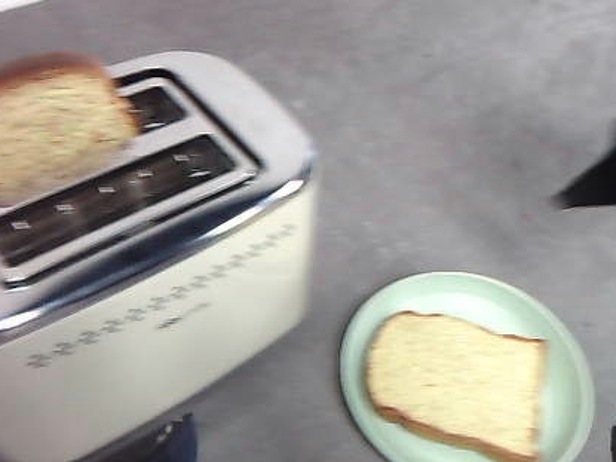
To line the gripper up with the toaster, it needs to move 15cm left.
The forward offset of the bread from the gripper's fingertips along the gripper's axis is 37cm.
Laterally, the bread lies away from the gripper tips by 4cm right.
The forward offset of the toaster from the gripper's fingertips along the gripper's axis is 25cm.
